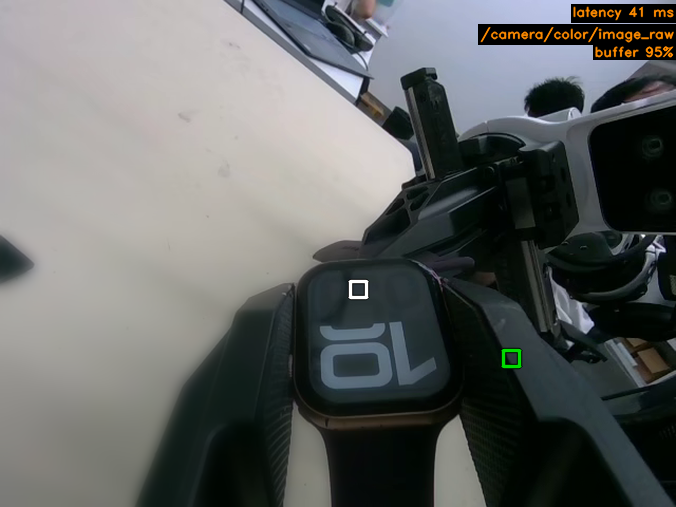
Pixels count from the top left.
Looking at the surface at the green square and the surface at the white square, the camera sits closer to the surface at the green square.
